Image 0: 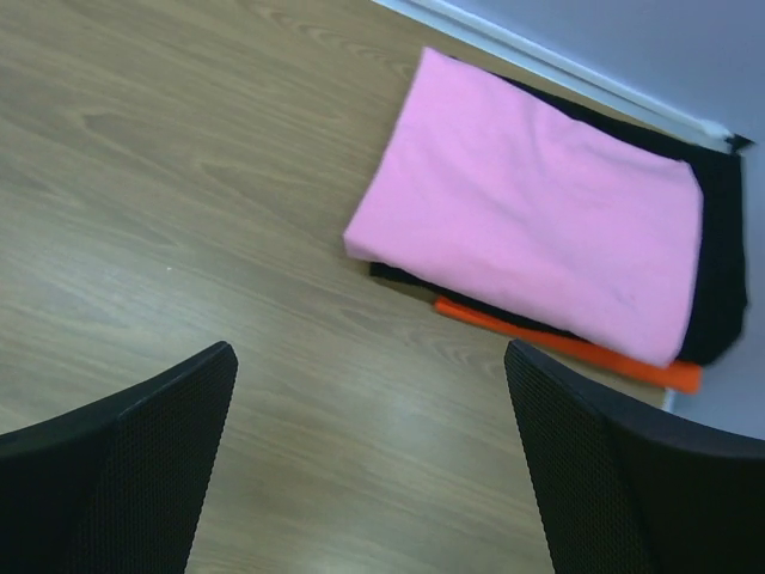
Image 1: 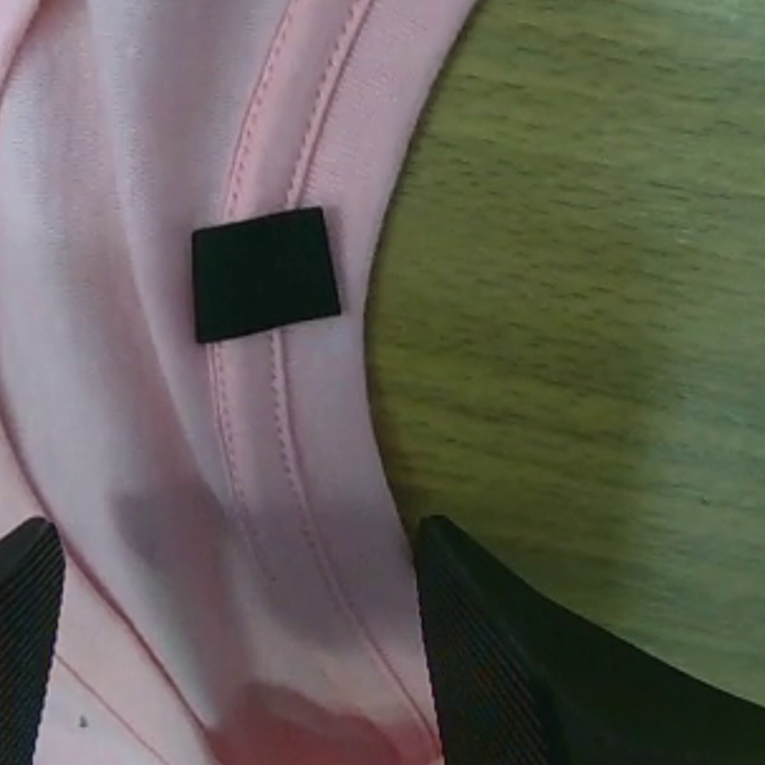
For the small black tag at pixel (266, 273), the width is 2.1 cm.
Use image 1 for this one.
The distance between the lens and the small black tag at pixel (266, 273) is 14.3 cm.
